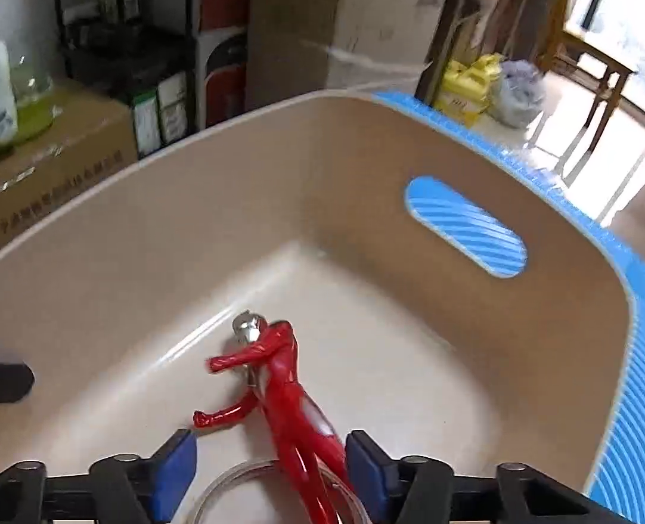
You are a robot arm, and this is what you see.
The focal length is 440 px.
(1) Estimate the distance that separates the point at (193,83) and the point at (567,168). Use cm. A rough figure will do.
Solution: 132cm
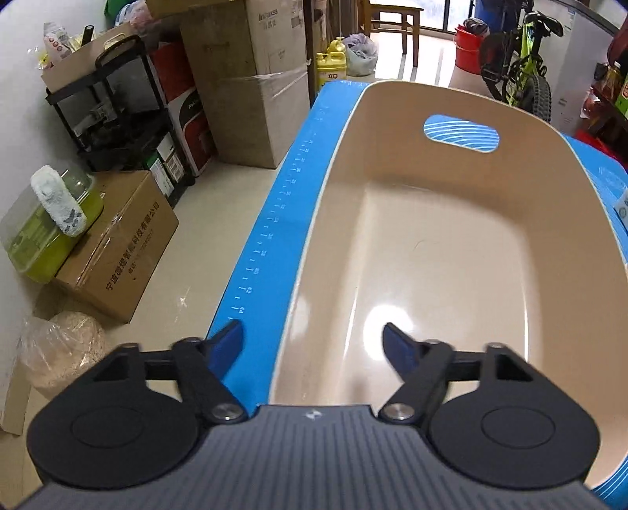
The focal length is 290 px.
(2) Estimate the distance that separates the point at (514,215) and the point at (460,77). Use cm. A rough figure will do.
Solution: 187cm
